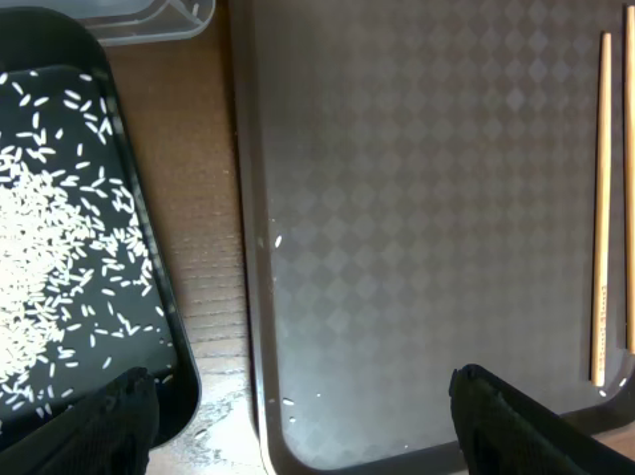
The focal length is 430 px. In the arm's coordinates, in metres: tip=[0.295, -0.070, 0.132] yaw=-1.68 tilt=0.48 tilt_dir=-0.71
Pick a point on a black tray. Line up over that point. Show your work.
Black tray: at (417, 98)
Where the gripper would land: (223, 280)
Gap right in the picture: about 0.110 m
Gap up in the picture: about 0.104 m
Picture right, in the arm's axes = (cos(yaw), sin(yaw)) = (cos(-1.68), sin(-1.68)) = (-0.109, -0.994)
Picture up, in the arm's axes = (-sin(yaw), cos(yaw)) = (0.994, -0.109)
Move = gap right * picture right + gap up * picture up = 0.110 * (-0.109, -0.994) + 0.104 * (0.994, -0.109) = (0.091, -0.121) m
New position = tip + move = (0.295, -0.070) + (0.091, -0.121) = (0.386, -0.191) m
Distance to move = sqrt(0.091^2 + (-0.121)^2) = 0.151 m
Already lined up (within 0.02 m)? 0.151 >= 0.02, so no
